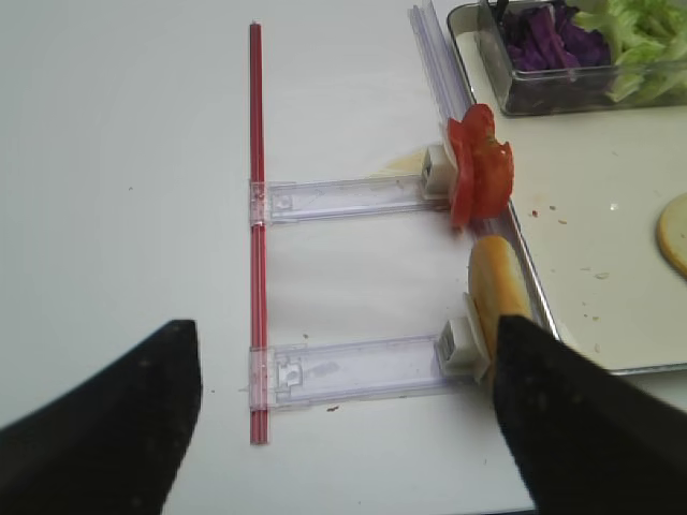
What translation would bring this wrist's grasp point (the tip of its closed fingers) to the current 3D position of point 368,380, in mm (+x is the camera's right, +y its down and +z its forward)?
(14, 65, 211)

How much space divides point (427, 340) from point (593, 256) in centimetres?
13.8

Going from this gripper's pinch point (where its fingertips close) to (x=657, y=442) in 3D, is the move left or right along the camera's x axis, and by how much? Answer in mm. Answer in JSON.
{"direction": "right", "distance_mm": 39}

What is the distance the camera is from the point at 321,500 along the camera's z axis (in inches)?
11.64

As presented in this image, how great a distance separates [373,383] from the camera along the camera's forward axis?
1.085 ft

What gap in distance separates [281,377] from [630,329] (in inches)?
9.03

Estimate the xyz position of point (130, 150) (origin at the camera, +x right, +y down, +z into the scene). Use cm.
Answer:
(-17.8, -6.8, 43.8)

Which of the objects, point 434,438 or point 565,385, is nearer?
point 565,385

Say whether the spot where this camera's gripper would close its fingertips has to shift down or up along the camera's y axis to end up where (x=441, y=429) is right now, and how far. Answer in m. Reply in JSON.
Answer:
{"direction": "down", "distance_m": 0.090}

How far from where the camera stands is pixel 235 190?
1.362 ft

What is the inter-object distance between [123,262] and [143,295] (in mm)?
33

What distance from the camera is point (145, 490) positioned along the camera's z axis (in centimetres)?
9.1

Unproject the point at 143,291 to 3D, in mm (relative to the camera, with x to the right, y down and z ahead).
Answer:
(-140, 41, 367)

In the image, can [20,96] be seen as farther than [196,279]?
Yes

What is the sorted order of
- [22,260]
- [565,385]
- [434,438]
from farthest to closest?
1. [22,260]
2. [434,438]
3. [565,385]

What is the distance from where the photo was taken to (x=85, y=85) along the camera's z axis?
1.583 ft

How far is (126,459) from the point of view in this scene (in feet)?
0.28

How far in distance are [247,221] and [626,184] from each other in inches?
11.63

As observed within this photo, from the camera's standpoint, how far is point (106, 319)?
0.36 meters

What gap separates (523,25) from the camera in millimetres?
489

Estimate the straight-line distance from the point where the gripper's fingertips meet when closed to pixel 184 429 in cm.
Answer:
3.8

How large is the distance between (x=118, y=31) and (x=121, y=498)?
539 millimetres

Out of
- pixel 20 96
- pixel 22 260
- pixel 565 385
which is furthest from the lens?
pixel 20 96

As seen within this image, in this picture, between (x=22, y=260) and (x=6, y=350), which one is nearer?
(x=6, y=350)

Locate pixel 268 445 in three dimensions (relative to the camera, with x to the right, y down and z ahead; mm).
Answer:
(-45, 126, 311)

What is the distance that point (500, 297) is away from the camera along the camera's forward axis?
26.1 centimetres

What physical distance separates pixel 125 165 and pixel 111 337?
5.89 inches
